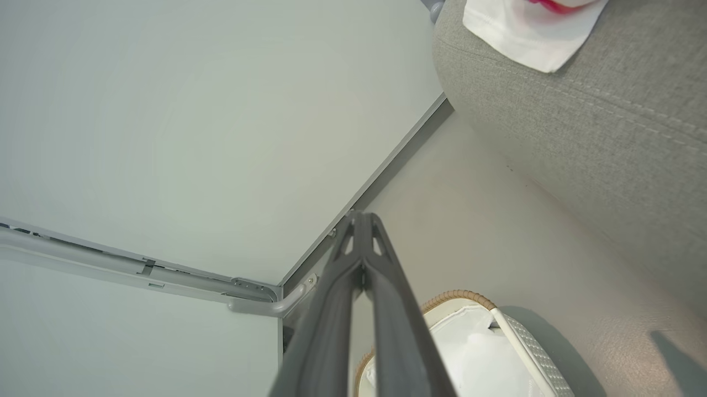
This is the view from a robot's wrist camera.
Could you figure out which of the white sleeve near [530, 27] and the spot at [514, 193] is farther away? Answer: The spot at [514, 193].
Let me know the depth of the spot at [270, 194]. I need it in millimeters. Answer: 729 mm.
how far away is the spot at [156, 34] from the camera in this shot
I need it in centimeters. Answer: 49.2 cm.
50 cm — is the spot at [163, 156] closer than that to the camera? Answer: No.
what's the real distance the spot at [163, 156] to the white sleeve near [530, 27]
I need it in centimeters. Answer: 70.9 cm.
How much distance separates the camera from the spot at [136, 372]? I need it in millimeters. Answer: 532 mm.
